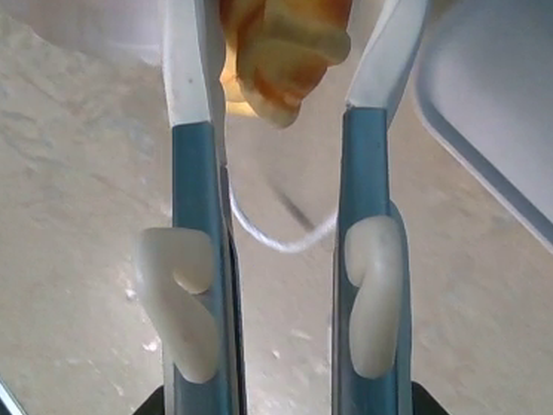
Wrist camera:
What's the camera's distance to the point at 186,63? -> The depth is 9 centimeters.
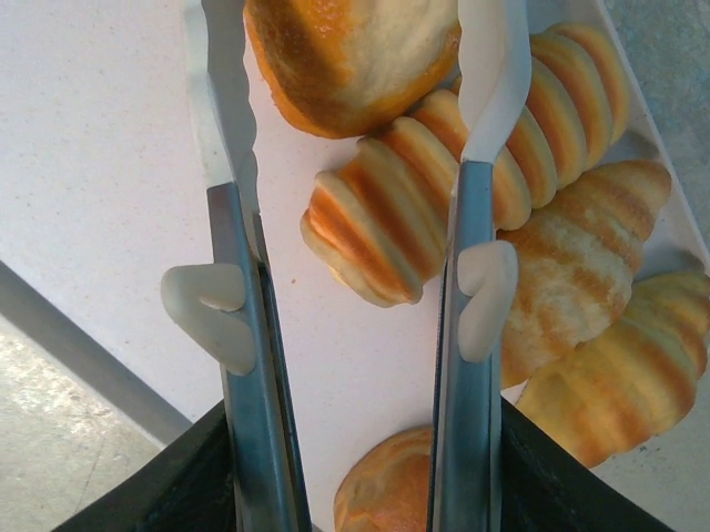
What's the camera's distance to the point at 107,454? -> The depth is 19 centimeters.
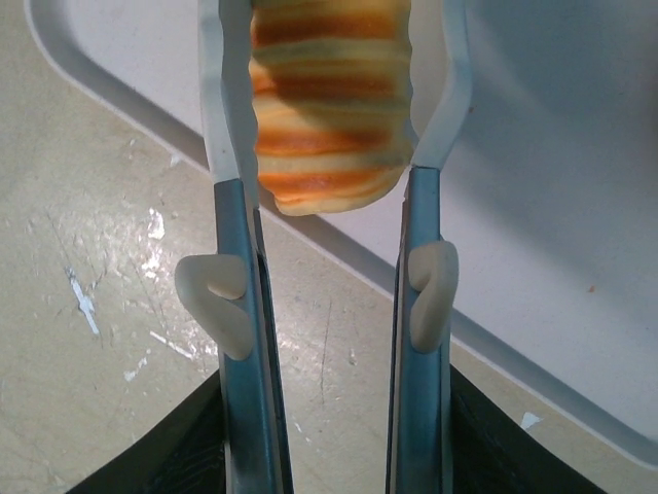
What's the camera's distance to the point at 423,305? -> The depth is 7 centimeters.
